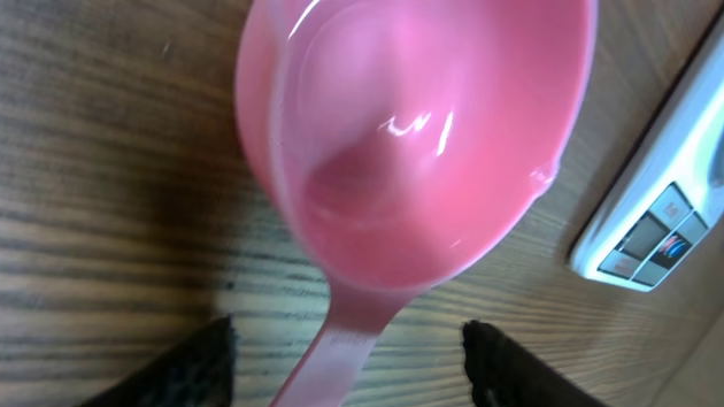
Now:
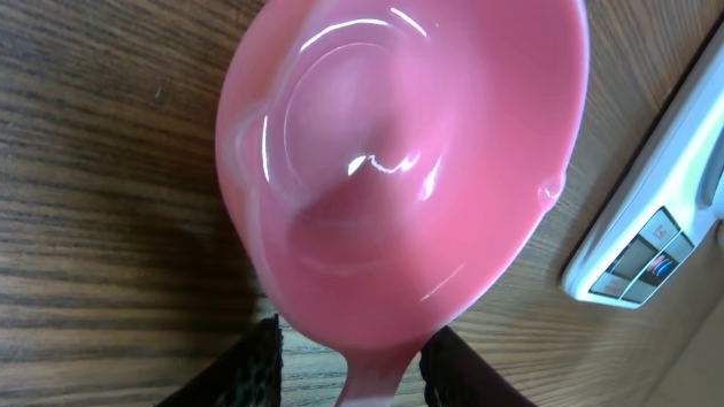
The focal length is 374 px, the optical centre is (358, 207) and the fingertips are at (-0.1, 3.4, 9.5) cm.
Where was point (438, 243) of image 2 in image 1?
[443, 207]
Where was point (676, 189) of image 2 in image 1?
[687, 164]
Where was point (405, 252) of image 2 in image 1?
[414, 212]
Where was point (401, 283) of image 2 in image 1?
[410, 240]
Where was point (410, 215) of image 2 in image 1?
[419, 178]
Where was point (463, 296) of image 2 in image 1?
[465, 256]
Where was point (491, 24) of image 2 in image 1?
out of view
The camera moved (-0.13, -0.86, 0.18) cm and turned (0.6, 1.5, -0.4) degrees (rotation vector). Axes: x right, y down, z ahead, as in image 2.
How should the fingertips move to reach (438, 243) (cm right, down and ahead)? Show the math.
Same point in image 1: (443, 207)
Lens distortion: small
Corrected for the turn = (443, 207) rotated by (-0.6, -1.5, 0.4) degrees = (433, 211)
Shift in y = 211 - 243 = -32 px
Pixels from centre = 211 - 207 = 4 px
Depth = (focal length × move down - pixels from centre × move ahead) / shift = (374 × (-0.86) - 4 × 0.18) / (-32) = (-321.64 - 0.72) / (-32) = -322.36 / (-32) = 10.1 cm
Right of the camera = (x - centre x) × depth / focal length = (438 - 358) × 10.1 / 374 = 2.2 cm
Down from the camera = (y - centre y) × depth / focal length = (243 - 207) × 10.1 / 374 = 1.0 cm
From the fingertips = (right, down, depth) - fingertips = (2.2, 1.0, 10.1) - (-0.1, 3.4, 9.5) = (2.3, -2.4, 0.6) cm
Is that point where the fingertips would close? no
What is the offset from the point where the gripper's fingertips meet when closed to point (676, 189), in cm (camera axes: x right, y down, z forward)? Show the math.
Same point in image 1: (687, 164)
Lens distortion: small
Corrected for the turn = (687, 164) rotated by (-0.6, -1.5, 0.4) degrees = (670, 171)
Shift in y = 171 - 189 = -18 px
Pixels from centre = 171 - 207 = -36 px
Depth = (focal length × move down - pixels from centre × move ahead) / shift = (374 × (-0.86) - (-36) × 0.18) / (-18) = (-321.64 - (-6.48)) / (-18) = -315.16 / (-18) = 17.5 cm
Right of the camera ≈ 15.1 cm
Down from the camera ≈ -0.9 cm
From the fingertips = (right, down, depth) - fingertips = (15.1, -0.9, 17.5) - (-0.1, 3.4, 9.5) = (15.2, -4.3, 8.0) cm
Is that point where the fingertips would close? no
